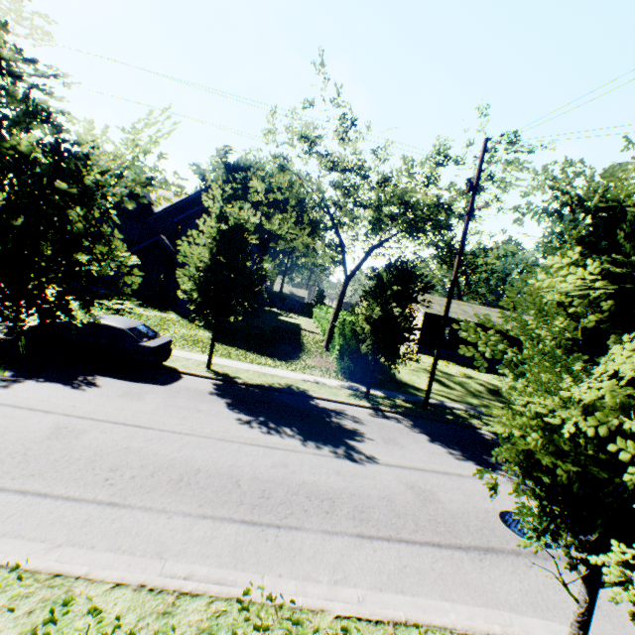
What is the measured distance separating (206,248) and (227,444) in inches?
287

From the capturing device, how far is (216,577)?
4230 millimetres

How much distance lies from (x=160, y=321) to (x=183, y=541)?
60.0 ft

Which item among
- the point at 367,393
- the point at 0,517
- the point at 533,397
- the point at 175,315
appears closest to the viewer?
the point at 533,397

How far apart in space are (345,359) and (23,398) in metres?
12.7

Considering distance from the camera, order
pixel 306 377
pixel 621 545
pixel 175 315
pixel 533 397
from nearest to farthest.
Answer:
pixel 621 545 < pixel 533 397 < pixel 306 377 < pixel 175 315

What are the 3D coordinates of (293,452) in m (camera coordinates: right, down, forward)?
(-0.61, 3.41, 8.00)

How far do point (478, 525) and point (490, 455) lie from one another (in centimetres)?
471

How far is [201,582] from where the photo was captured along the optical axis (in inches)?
157

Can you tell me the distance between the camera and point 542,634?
4.36 m

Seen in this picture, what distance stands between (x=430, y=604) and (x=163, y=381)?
32.4ft

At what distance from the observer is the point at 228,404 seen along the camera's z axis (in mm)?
10328

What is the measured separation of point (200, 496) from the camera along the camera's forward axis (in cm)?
572

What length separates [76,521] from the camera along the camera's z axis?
4652mm

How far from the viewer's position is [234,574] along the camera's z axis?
432 centimetres

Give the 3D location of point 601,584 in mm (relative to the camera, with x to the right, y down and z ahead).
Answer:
(2744, 2581, 3064)

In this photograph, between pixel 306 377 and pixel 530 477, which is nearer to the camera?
pixel 530 477

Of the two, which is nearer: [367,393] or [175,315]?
[367,393]

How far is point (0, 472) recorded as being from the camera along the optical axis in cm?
529

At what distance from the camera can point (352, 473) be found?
7594 mm

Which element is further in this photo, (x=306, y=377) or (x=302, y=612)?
(x=306, y=377)

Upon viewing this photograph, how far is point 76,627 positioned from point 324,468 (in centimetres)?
510

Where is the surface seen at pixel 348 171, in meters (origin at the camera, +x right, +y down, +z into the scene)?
(1.59, -7.45, 16.17)
